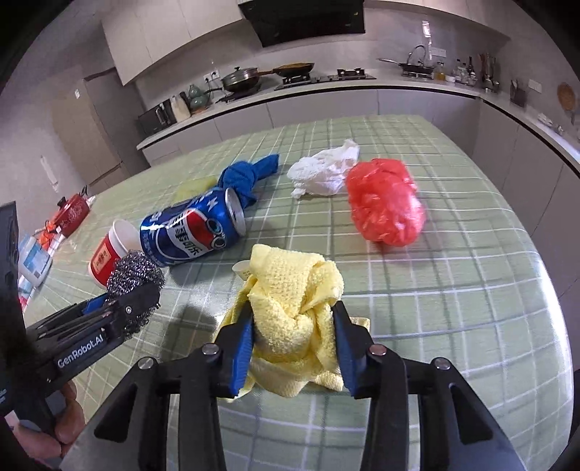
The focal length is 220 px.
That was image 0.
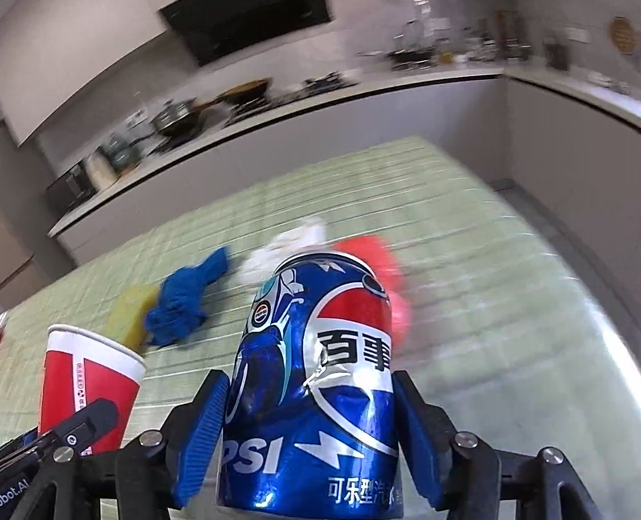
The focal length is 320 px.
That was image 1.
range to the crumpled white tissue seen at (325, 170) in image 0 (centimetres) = 23
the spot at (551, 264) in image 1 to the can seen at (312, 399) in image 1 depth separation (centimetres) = 14
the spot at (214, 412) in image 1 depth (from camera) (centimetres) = 9
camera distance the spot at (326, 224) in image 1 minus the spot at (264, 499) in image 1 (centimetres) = 30
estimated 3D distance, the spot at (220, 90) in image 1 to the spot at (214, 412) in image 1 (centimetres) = 208
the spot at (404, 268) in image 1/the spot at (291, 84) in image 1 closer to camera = spot at (404, 268) in image 1
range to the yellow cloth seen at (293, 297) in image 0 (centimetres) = 10
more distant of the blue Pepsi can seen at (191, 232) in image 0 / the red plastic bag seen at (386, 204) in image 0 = blue Pepsi can
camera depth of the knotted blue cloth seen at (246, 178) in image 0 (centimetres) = 26
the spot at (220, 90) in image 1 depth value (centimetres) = 173
